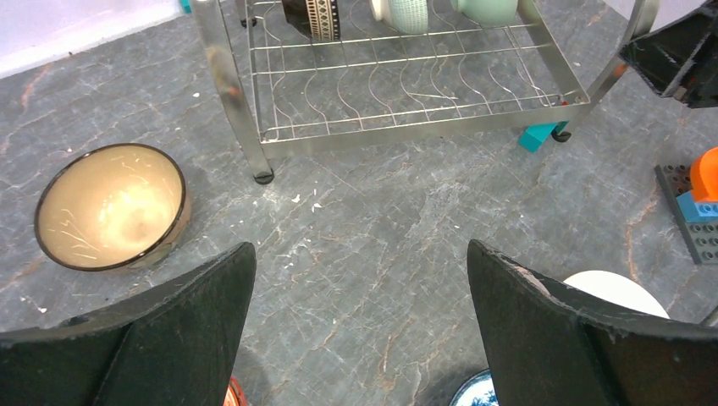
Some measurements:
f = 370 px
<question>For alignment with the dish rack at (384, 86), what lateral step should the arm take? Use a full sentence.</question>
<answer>The horizontal offset in the image from the tool tip to the dish rack is 1.2 inches to the right.</answer>
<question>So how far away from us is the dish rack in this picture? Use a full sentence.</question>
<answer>Looking through the camera, the dish rack is about 19.4 inches away.</answer>
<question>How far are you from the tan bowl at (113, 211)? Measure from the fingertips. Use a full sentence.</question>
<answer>The gap from the gripper tips to the tan bowl is around 13.7 inches.</answer>
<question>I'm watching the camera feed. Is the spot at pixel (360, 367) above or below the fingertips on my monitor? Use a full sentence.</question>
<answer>In the picture, the spot at pixel (360, 367) is below the fingertips.</answer>
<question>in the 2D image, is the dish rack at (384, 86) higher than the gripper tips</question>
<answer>Yes.</answer>
